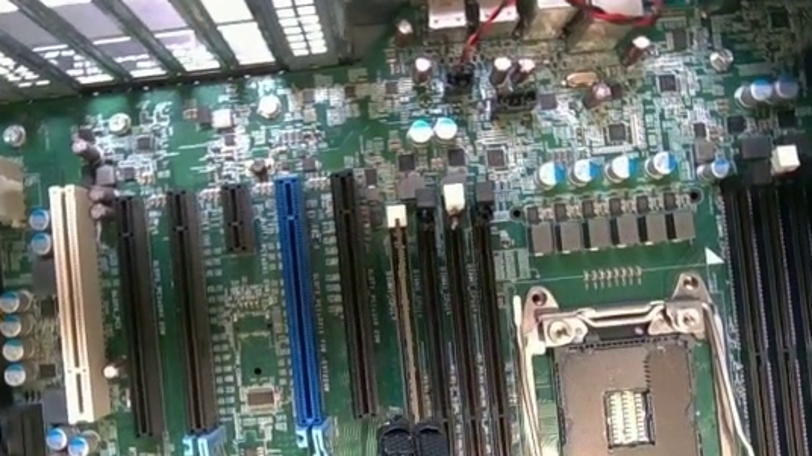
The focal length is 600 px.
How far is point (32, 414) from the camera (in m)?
0.219
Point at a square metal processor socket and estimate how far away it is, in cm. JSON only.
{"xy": [626, 394], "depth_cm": 21.8}
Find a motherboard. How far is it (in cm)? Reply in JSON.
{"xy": [337, 209], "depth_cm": 21.5}
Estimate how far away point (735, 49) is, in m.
0.221
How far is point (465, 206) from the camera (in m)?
0.218
